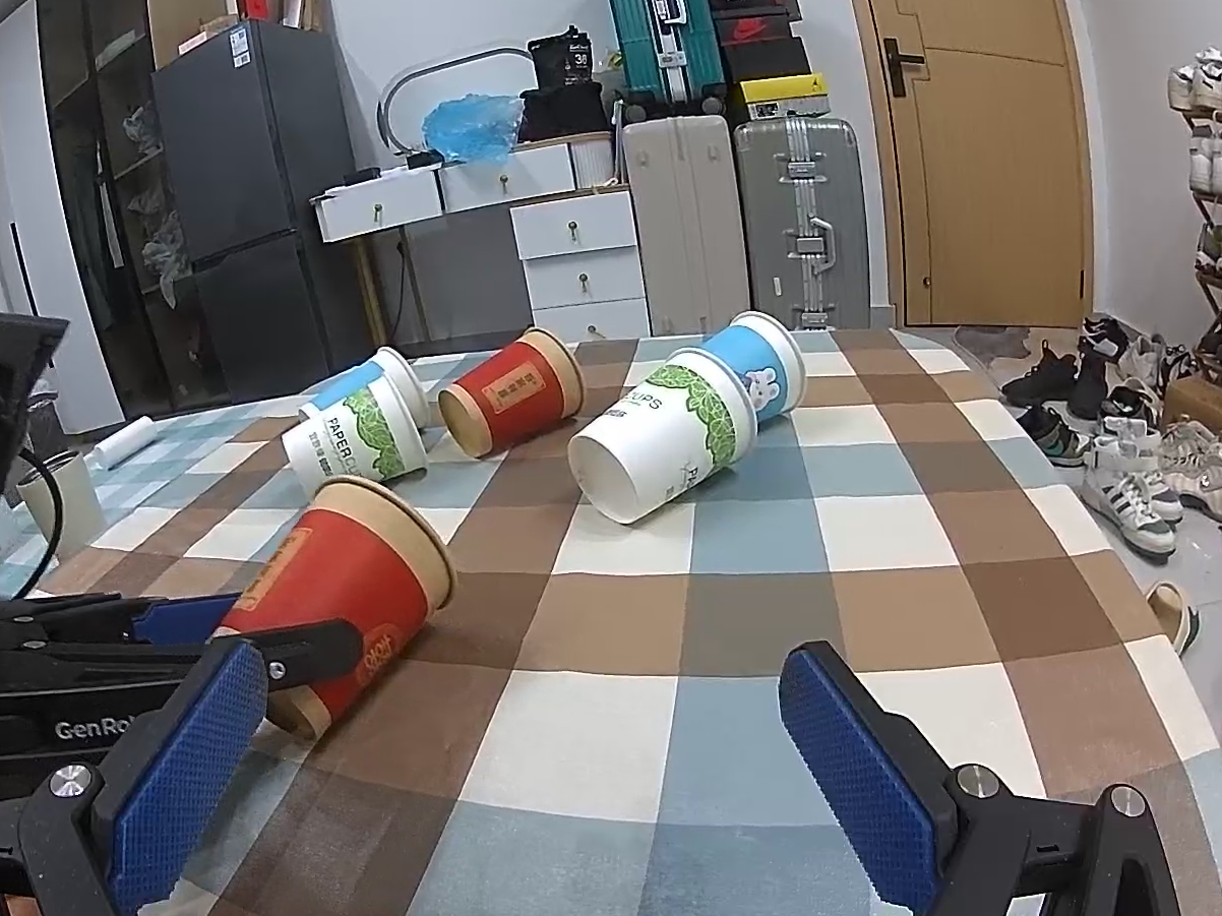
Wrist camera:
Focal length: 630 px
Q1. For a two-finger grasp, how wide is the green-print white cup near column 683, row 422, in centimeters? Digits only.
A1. 5.8

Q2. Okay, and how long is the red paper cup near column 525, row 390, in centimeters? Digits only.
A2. 10.0

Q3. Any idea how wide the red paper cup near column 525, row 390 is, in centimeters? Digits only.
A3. 6.1

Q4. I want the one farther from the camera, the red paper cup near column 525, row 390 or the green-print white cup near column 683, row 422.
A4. red paper cup

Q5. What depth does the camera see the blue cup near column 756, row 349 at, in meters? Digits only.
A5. 0.361

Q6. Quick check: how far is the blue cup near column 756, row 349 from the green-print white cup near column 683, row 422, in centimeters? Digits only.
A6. 10.1

